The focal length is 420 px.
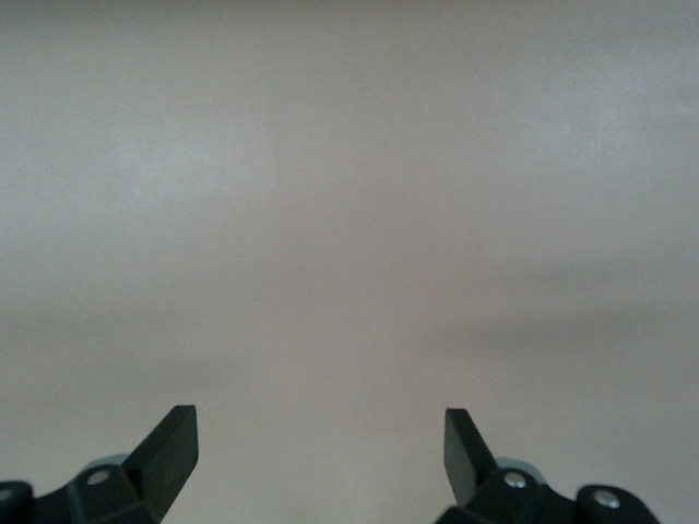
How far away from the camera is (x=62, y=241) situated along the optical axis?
0.568m

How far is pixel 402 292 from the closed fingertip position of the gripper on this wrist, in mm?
400

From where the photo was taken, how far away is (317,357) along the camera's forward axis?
57.7 cm

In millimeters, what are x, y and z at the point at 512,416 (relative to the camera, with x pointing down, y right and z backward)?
(210, 220, -576)

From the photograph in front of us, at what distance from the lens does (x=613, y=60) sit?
0.498m

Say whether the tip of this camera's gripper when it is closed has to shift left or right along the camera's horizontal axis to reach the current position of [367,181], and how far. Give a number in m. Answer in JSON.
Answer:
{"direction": "right", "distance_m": 0.030}

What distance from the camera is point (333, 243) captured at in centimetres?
55.1

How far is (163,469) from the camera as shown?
12.3 centimetres

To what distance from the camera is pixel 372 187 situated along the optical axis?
0.536 metres

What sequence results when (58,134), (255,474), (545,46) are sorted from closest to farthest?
(545,46), (58,134), (255,474)

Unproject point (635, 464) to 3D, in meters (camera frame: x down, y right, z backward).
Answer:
(0.277, 0.390, -0.578)

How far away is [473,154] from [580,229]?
16.7 centimetres

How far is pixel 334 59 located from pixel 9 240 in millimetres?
500

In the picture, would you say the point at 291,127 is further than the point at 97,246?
No

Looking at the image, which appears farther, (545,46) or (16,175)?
(16,175)

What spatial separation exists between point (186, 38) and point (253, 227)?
0.806 ft

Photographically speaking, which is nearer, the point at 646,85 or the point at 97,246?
the point at 646,85

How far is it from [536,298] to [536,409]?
15.7 centimetres

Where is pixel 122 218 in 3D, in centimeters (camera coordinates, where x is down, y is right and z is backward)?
(-6.0, -30.5, -55.9)

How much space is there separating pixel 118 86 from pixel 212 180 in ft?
0.543

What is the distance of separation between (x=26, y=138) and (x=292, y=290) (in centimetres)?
40.0

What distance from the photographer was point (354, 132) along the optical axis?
1.727 feet

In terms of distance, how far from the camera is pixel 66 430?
0.615m

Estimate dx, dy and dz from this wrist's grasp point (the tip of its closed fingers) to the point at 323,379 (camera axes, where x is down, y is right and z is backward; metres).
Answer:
(0.100, -0.028, -0.418)

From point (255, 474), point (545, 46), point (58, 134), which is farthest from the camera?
point (255, 474)

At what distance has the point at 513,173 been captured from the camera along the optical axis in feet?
1.722

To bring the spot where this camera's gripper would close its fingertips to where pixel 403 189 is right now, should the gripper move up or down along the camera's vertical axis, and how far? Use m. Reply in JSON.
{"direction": "up", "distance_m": 0.154}
